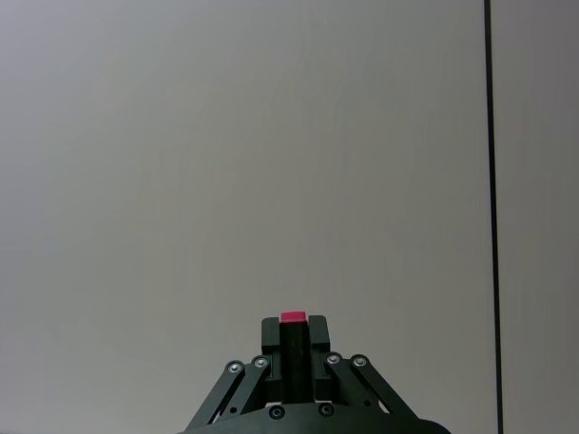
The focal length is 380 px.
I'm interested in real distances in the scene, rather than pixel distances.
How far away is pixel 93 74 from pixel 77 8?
0.07 metres

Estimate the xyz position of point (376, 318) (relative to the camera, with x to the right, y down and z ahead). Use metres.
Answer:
(0.091, 0.107, 0.393)

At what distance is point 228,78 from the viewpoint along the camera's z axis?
14.87 inches

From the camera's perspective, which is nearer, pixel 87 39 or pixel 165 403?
pixel 87 39

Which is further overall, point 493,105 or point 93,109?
point 93,109

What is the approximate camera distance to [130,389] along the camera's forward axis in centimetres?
48.7

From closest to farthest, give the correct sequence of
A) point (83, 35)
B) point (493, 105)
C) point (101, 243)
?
point (493, 105) < point (83, 35) < point (101, 243)

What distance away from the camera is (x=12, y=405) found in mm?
541

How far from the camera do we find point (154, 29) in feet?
1.23

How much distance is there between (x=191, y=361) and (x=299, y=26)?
395mm

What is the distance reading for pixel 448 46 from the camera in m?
0.33

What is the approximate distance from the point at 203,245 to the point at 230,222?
0.142 ft

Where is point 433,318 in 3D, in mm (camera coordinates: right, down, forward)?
(146, 104, 379)

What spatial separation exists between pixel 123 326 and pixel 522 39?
0.53m

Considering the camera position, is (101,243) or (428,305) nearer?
(428,305)

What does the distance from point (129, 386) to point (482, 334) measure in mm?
432

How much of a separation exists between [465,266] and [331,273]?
0.431ft

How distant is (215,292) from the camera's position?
43.1 centimetres

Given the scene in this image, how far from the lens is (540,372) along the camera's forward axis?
1.193 ft

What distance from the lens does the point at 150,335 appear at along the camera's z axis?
0.46m

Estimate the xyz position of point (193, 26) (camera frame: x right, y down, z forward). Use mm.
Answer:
(-95, -190, 368)

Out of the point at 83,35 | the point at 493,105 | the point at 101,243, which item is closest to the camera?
the point at 493,105

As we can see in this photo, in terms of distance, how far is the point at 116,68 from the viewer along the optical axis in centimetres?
39.8
